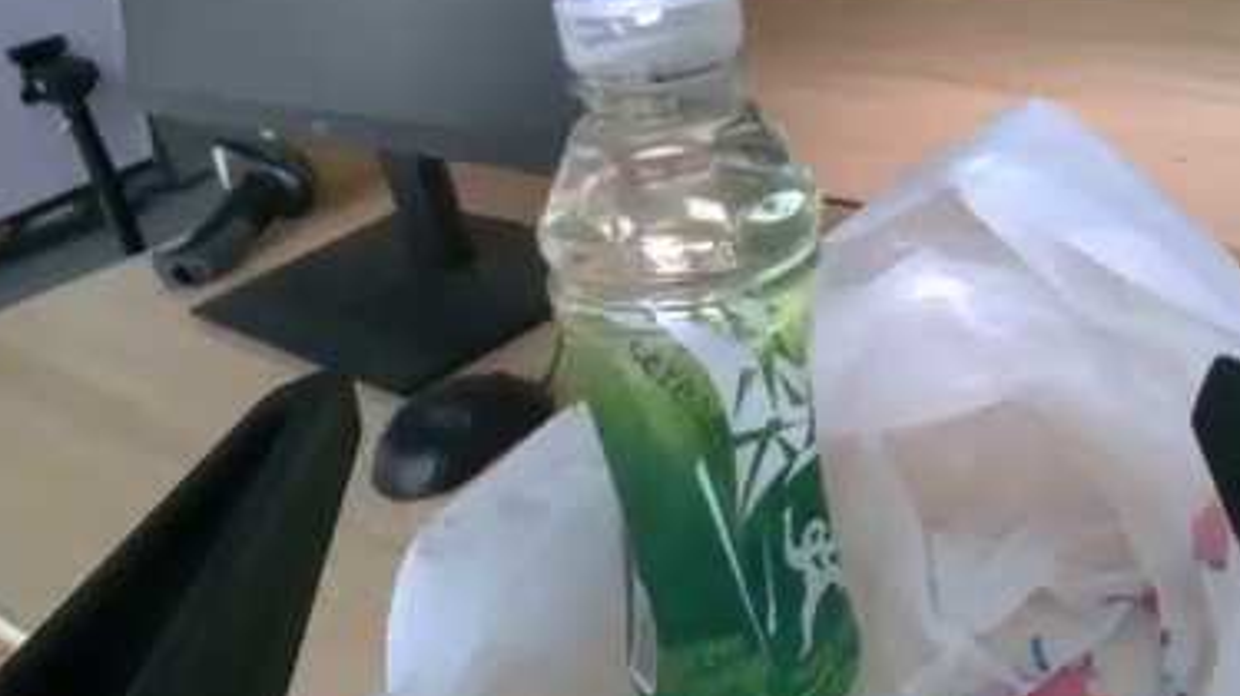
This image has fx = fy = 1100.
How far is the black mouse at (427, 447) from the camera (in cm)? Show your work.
Actual span: about 8.0 cm
Edges: (377, 485), (520, 378)
Apparent span = sqrt((520 - 377)^2 + (485 - 378)^2) = 179 px
Distance = focal length * actual span / apparent span = 1100 * 8.0 / 179 = 49.2 cm
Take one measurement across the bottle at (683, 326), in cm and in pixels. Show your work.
Actual span: about 5.4 cm
Edges: (566, 337), (810, 316)
Apparent span = sqrt((810 - 566)^2 + (337 - 316)^2) = 245 px
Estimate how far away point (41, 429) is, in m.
0.568
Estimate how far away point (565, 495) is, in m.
0.294
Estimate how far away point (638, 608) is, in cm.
28.7
